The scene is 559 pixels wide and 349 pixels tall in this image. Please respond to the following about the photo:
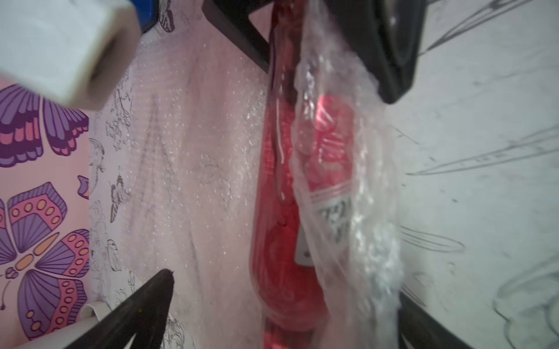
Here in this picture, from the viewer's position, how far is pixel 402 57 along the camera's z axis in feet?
0.226

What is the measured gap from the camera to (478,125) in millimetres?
92

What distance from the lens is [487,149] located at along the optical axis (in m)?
0.090

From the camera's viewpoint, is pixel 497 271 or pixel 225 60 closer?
pixel 497 271

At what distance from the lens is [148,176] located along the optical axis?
26.5cm

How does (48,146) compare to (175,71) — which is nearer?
(175,71)

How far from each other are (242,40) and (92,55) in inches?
2.91

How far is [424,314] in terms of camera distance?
6.7 cm

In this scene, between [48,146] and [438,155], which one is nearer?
[438,155]

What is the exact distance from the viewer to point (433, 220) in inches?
3.94

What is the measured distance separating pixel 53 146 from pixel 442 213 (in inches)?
23.76

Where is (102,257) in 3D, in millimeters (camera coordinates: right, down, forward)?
(-307, 147, 356)

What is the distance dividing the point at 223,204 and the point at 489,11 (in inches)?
7.89

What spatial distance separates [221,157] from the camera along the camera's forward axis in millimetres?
187

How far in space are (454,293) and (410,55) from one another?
4.14 inches

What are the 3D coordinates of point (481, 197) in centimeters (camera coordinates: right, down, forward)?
(9.7, 1.1, 9.1)

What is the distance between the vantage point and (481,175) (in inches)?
3.59
